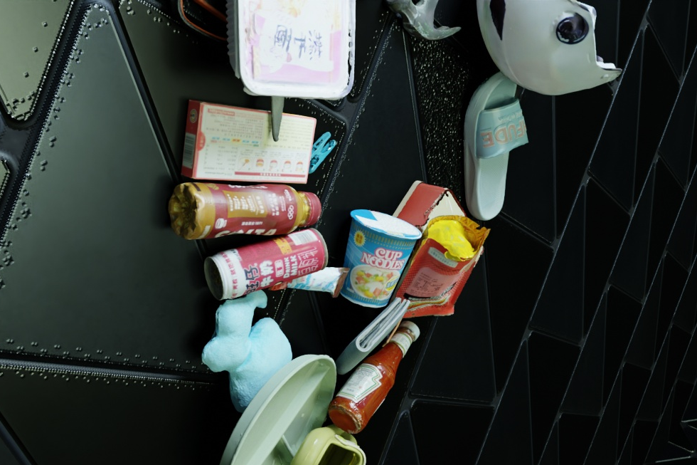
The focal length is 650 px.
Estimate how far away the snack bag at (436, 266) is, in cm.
93.9
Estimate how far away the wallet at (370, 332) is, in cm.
90.2
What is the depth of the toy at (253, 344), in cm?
78.1
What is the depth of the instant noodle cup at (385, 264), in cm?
87.4
